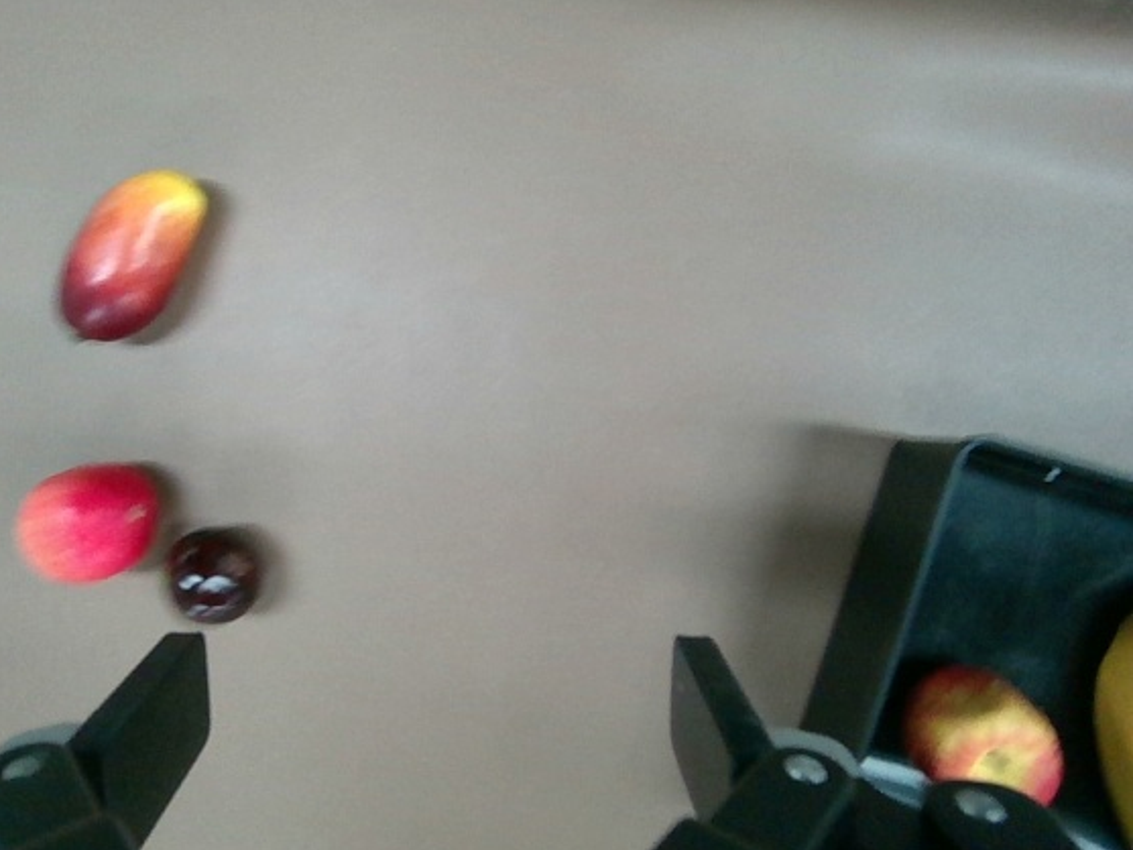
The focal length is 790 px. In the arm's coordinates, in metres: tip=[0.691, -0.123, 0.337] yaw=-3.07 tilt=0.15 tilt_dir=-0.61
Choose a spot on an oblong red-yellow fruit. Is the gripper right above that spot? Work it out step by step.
Oblong red-yellow fruit: at (127, 257)
Going straight down, the gripper lands at: (537, 479)
Offset right in the image: about -0.243 m
Offset up in the image: about 0.144 m
Image right, in the arm's axes = (cos(yaw), sin(yaw)) = (cos(-3.07), sin(-3.07)) = (-0.997, -0.072)
Image up, in the arm's axes = (-sin(yaw), cos(yaw)) = (0.072, -0.997)
Move = offset right * image right + offset up * image up = -0.243 * (-0.997, -0.072) + 0.144 * (0.072, -0.997) = (0.253, -0.126) m
Target = tip + move = (0.691, -0.123) + (0.253, -0.126) = (0.944, -0.249) m
Length of the move = sqrt(0.253^2 + (-0.126)^2) = 0.283 m
Lined up (within 0.02 m)? 0.283 >= 0.02, so no
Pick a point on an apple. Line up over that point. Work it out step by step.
Apple: at (973, 726)
Going straight down, the gripper lands at: (537, 479)
Offset right in the image: about 0.231 m
Offset up in the image: about -0.125 m
Image right, in the arm's axes = (cos(yaw), sin(yaw)) = (cos(-3.07), sin(-3.07)) = (-0.997, -0.072)
Image up, in the arm's axes = (-sin(yaw), cos(yaw)) = (0.072, -0.997)
Move = offset right * image right + offset up * image up = 0.231 * (-0.997, -0.072) + (-0.125) * (0.072, -0.997) = (-0.239, 0.108) m
Target = tip + move = (0.691, -0.123) + (-0.239, 0.108) = (0.452, -0.015) m
Length of the move = sqrt((-0.239)^2 + 0.108^2) = 0.262 m
Lined up before the move (within 0.02 m)? 0.262 >= 0.02, so no
